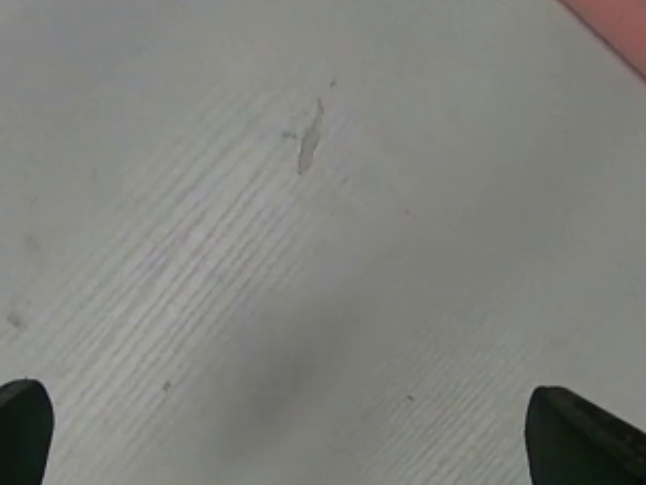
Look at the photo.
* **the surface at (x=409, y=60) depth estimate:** 32.1 centimeters
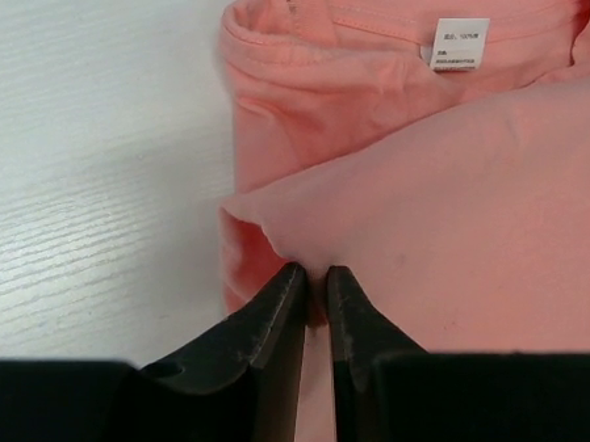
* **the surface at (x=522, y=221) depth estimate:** 21.5 centimeters
